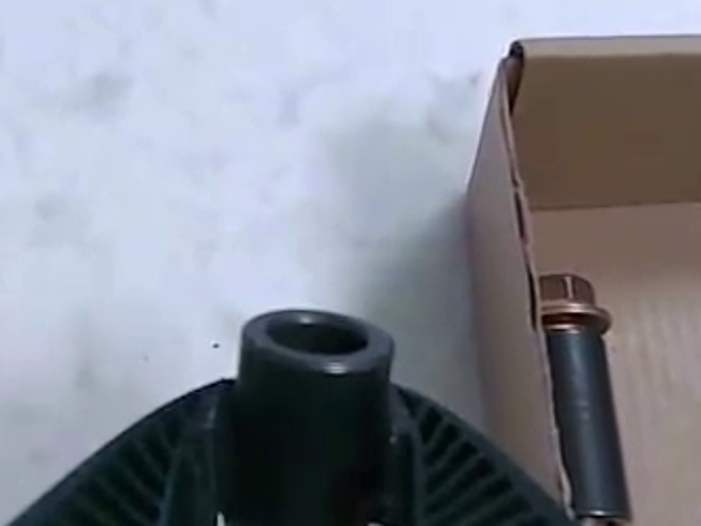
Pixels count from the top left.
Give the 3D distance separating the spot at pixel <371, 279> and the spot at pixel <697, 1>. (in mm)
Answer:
114 mm
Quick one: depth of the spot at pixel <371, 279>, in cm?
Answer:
20.2 cm
